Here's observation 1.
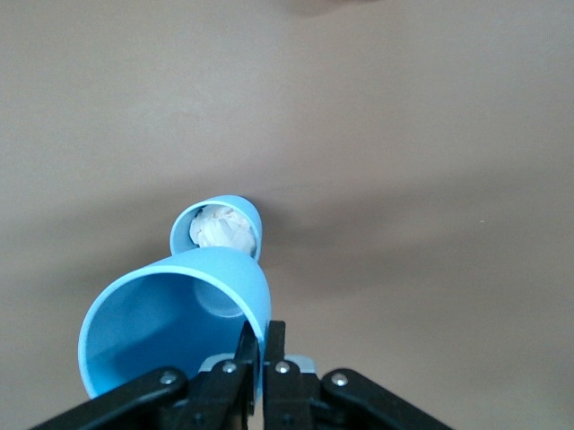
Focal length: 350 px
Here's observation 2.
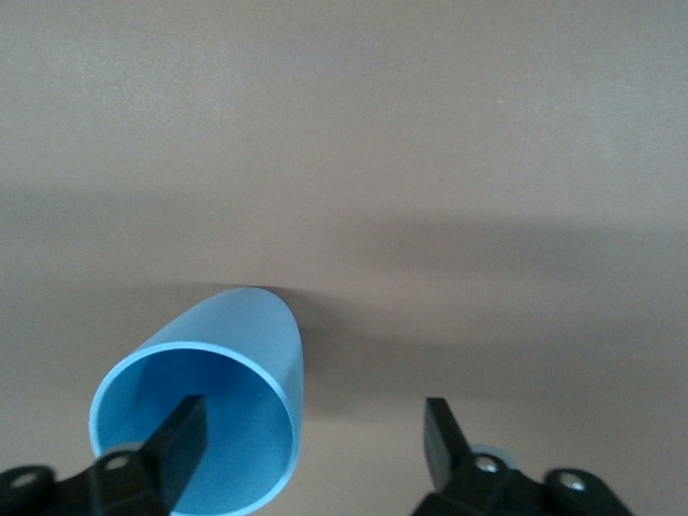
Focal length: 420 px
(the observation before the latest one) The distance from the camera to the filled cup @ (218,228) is 34 cm.
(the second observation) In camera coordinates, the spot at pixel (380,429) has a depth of 27 cm.
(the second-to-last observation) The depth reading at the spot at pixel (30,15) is 36 cm.
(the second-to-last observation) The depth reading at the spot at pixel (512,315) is 43 cm.
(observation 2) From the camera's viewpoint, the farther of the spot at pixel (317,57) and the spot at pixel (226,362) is the spot at pixel (226,362).
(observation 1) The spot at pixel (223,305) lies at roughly 25 cm from the camera.
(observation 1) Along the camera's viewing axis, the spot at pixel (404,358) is 44 cm out.
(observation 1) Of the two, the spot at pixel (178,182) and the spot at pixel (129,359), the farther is the spot at pixel (178,182).
